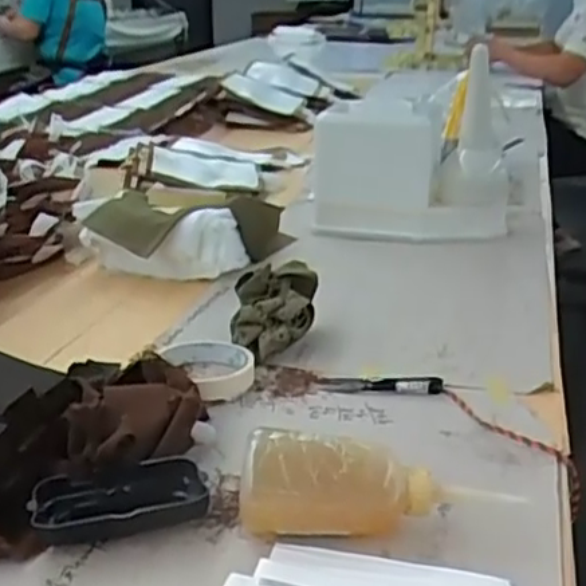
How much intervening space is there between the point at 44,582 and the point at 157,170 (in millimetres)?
828

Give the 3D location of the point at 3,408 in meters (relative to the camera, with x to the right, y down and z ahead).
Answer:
(-0.194, 0.077, 0.533)

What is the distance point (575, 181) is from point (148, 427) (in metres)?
2.442

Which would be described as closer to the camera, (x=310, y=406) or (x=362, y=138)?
(x=310, y=406)

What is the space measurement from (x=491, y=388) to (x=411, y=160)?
511 millimetres

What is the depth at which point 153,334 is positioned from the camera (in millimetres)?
815

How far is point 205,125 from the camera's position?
1710 mm

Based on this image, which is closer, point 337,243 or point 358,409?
point 358,409

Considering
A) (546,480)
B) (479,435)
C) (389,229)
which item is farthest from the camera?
(389,229)

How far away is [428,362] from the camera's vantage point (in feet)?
2.359

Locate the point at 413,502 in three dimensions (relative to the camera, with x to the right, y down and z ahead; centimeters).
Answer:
(7.6, 13.1, 50.5)

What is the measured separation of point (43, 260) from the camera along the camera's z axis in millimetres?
948

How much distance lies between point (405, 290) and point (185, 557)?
686 millimetres

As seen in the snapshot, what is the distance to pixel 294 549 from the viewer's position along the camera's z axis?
19.35 inches

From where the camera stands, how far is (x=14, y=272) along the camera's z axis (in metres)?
0.910

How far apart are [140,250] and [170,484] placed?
39.3cm

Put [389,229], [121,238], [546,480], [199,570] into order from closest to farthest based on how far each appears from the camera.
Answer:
1. [199,570]
2. [546,480]
3. [121,238]
4. [389,229]

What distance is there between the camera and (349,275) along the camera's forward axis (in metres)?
1.139

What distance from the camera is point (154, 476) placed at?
0.546 m

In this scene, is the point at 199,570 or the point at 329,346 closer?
the point at 199,570

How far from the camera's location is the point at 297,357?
73.2 cm

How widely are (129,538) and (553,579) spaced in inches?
10.24

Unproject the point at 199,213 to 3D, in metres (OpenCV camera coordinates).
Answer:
(-0.105, -0.089, 0.905)
